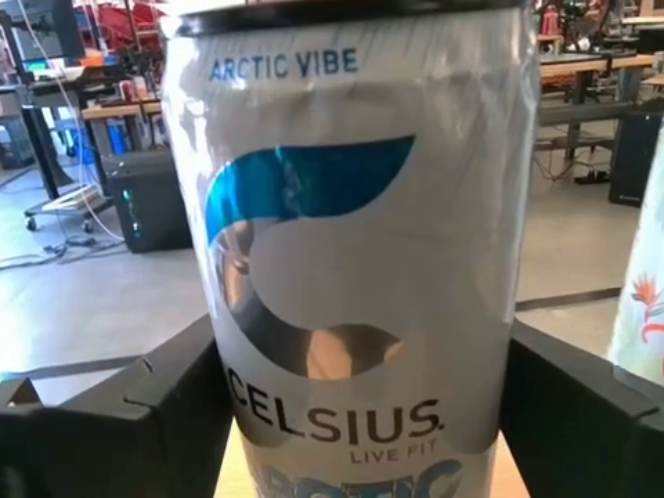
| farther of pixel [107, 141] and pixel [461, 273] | Pixel [107, 141] |
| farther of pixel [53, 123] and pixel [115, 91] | Pixel [53, 123] |
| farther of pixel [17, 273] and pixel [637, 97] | Pixel [637, 97] |
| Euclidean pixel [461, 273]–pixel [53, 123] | 4.3 m |
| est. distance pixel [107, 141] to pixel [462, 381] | 3.2 m |
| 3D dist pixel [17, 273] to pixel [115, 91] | 1.3 m |
